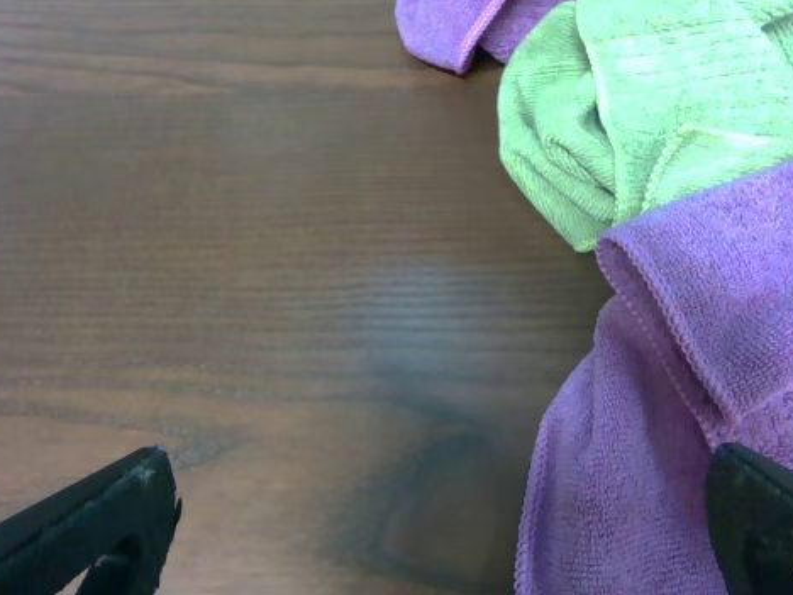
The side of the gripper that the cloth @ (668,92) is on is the right.
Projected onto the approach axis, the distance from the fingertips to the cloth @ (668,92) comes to 0.155 meters.
